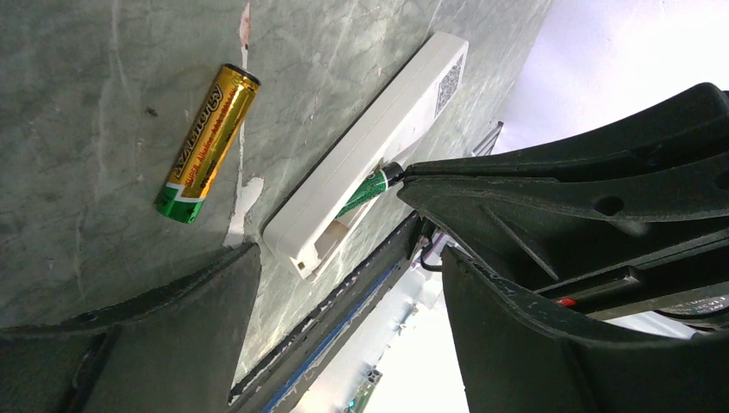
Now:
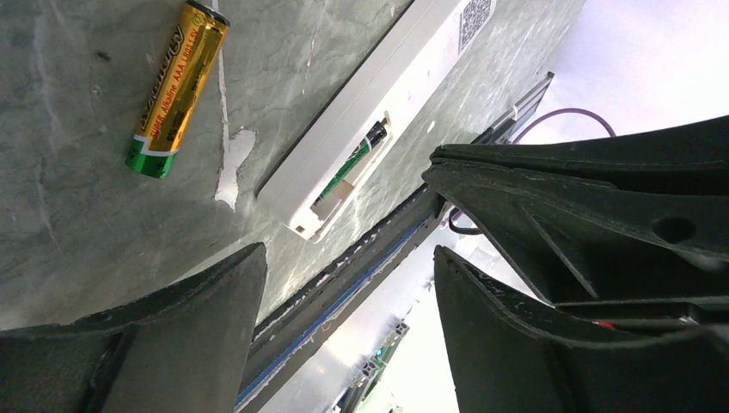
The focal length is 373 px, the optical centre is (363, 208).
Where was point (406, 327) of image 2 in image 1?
[378, 374]
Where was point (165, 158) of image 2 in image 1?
[195, 204]
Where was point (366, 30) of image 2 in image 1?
[358, 87]
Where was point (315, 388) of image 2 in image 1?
out of view
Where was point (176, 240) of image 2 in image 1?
hidden
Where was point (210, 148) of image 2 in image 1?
[225, 195]
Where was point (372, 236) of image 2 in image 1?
[353, 278]
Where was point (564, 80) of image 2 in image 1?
[511, 128]
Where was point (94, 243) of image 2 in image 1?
[114, 291]
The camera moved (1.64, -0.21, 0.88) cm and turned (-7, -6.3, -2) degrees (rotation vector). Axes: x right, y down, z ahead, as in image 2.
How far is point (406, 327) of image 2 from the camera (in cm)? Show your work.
Match in image 1: (378, 374)
Lens distortion: small
With the camera's turn undone = (378, 374) rotated by (7, 6.3, 2) degrees = (413, 324)
Parallax in x = 413 - 406 = 7 px, too small to triangulate
Estimated depth: about 82.8 cm
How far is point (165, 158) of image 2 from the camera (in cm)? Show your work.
Match in image 1: (195, 204)
Lens distortion: small
With the camera's turn undone = (195, 204) rotated by (7, 6.3, 2) degrees = (242, 154)
Parallax in x = 242 - 165 = 77 px
Pixels from centre = 242 - 363 = -121 px
Depth = (focal length * move right - pixels from centre * move ahead) / parallax = (373 * 1.64 - (-121) * 0.88) / 77 = (611.72 - (-106.48)) / 77 = 718.2 / 77 = 9.3 cm
